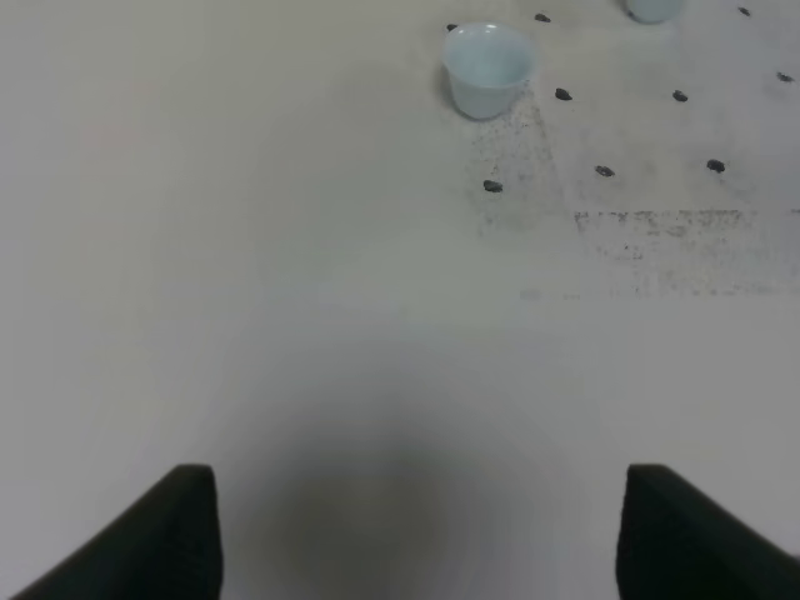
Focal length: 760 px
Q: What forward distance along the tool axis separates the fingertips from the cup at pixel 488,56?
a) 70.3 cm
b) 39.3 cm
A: b
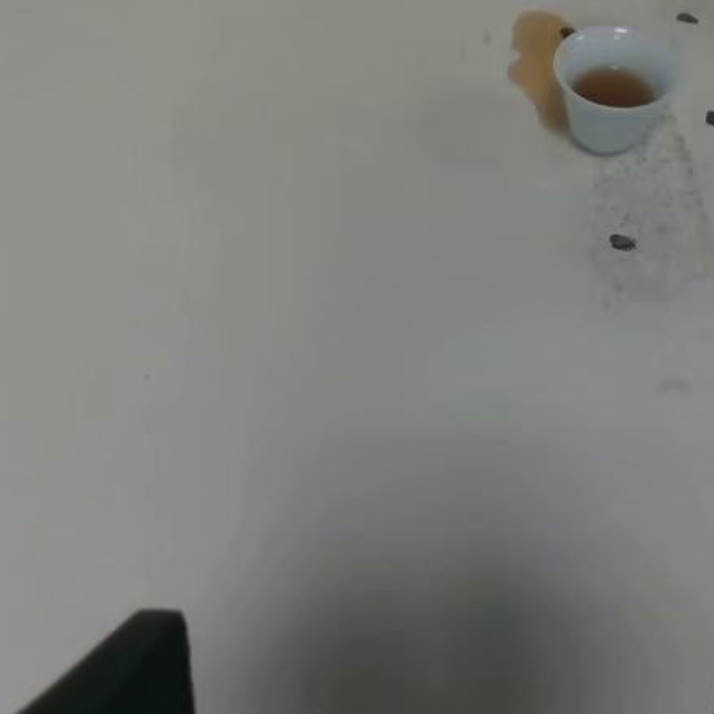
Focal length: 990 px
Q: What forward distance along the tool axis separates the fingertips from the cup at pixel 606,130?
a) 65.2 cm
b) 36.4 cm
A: b
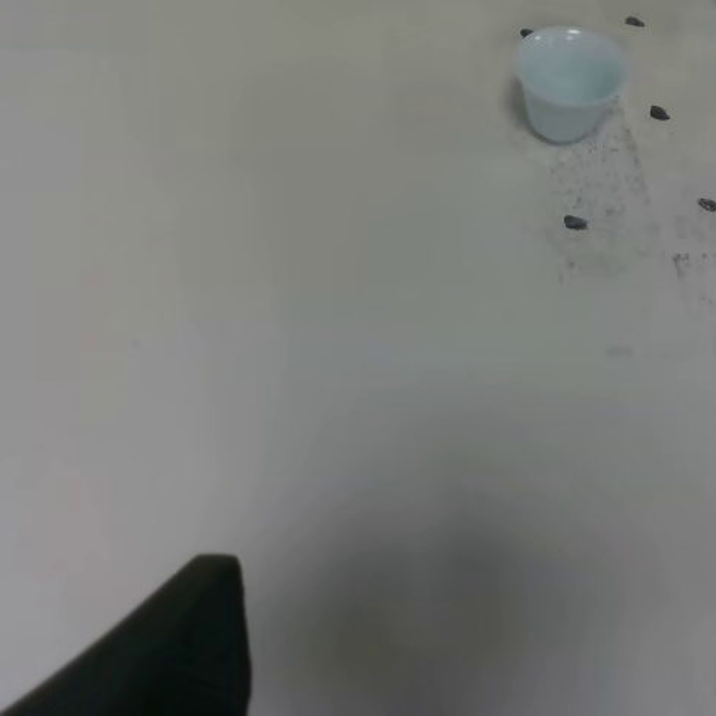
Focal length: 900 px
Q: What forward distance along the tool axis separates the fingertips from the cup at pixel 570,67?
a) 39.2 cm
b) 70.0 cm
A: a
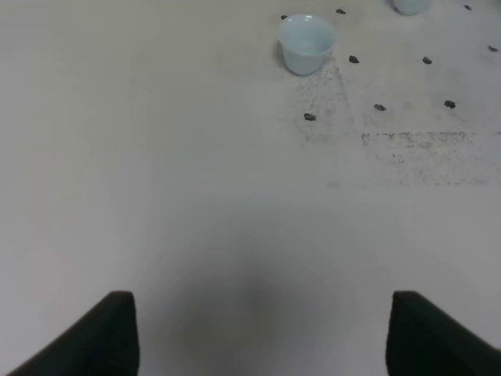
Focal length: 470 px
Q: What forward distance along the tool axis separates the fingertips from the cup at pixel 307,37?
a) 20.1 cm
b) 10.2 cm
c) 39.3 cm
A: c
